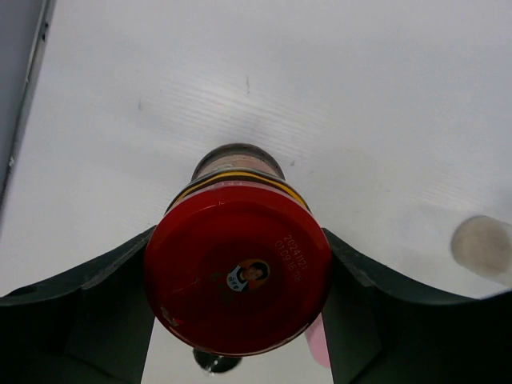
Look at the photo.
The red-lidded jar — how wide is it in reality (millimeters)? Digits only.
64
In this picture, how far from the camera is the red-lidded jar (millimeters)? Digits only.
105
